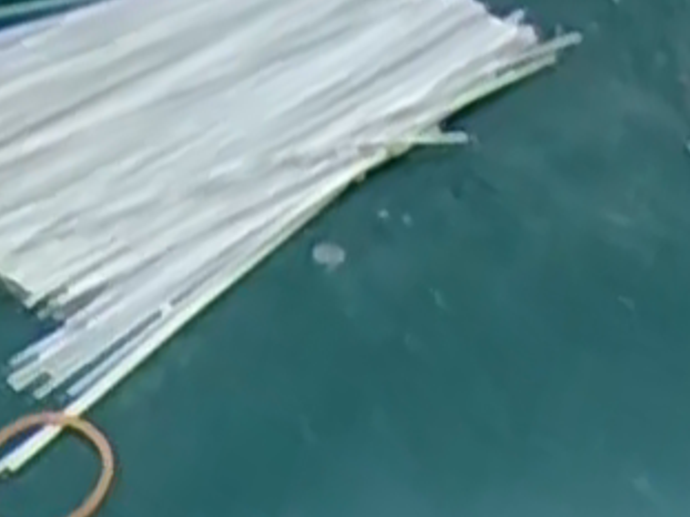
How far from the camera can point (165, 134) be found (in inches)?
14.83

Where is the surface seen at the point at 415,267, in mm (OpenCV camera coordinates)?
(16, 2, 346)

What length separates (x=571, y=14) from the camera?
0.418 m

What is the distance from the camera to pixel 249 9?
0.412 meters

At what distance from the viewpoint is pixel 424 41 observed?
15.52 inches

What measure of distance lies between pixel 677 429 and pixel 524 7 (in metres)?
0.162

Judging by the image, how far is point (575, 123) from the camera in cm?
38.1

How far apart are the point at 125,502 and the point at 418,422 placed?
0.201 feet

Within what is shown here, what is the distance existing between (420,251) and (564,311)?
0.124ft

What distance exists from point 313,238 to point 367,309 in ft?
0.084

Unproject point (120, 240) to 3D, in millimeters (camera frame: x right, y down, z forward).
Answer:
(-51, -4, 352)

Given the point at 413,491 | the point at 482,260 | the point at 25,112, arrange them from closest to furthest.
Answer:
the point at 413,491 → the point at 482,260 → the point at 25,112

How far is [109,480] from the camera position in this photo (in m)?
0.307

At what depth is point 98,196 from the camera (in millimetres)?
362

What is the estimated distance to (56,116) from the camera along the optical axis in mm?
383

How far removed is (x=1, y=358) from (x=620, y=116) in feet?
0.532

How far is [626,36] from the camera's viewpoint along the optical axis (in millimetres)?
408

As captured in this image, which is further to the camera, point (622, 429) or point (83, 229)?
point (83, 229)

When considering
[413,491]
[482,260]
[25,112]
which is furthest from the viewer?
[25,112]

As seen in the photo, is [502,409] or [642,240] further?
[642,240]

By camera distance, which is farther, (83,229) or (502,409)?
(83,229)

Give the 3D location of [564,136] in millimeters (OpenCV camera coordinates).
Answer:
(54, -30, 378)

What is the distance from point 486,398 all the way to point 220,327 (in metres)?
0.062
